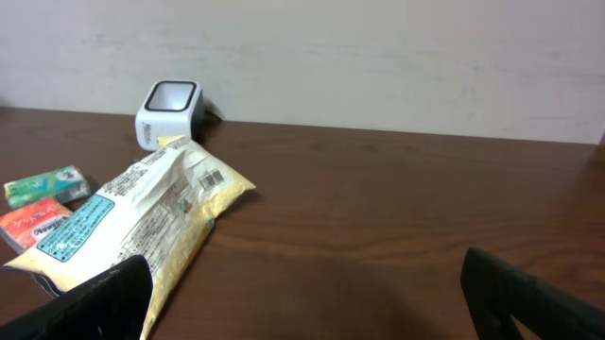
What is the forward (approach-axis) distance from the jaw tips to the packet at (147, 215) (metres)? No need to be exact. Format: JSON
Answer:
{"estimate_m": 0.16}
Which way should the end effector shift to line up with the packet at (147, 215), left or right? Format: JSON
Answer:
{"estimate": "left"}
